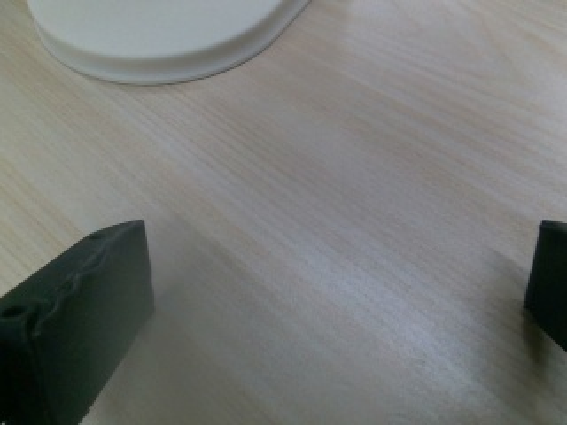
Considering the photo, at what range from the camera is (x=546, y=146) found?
4.62 inches

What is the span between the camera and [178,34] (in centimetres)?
13.3

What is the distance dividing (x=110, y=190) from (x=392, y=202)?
0.082 m

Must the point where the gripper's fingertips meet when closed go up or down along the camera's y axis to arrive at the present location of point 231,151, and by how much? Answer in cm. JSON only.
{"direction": "up", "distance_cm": 2.5}

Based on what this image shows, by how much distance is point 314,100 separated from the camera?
0.130 meters

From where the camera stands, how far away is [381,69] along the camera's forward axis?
0.134 metres

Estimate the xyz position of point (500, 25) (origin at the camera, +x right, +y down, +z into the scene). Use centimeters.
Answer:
(8.3, -7.2, 14.2)

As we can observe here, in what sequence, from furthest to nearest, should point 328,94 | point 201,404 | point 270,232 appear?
1. point 328,94
2. point 270,232
3. point 201,404

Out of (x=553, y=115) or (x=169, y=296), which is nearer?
(x=169, y=296)

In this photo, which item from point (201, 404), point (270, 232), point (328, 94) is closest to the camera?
point (201, 404)

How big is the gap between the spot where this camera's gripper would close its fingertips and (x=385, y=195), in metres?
0.019

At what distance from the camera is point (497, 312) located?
95 mm

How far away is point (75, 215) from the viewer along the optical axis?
4.38 inches

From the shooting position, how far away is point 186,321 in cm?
9.6

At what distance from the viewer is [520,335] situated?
93mm

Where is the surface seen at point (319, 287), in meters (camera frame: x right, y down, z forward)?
(0.010, 0.020, 0.100)

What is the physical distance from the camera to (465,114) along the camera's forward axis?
0.407 feet

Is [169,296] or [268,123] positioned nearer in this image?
[169,296]

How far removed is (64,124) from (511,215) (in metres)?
0.141

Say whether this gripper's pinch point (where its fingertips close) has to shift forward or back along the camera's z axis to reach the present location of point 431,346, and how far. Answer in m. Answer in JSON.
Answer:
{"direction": "back", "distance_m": 0.019}

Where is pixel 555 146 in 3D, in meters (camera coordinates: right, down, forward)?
(0.086, -0.021, 0.117)

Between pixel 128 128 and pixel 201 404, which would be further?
pixel 128 128

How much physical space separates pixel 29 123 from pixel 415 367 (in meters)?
0.136

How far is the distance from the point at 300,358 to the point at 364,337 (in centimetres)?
1.6

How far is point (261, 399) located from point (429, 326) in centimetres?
4.4

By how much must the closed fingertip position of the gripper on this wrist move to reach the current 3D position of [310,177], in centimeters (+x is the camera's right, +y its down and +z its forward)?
(-0.7, -1.7, 0.4)

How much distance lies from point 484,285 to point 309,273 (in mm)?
46
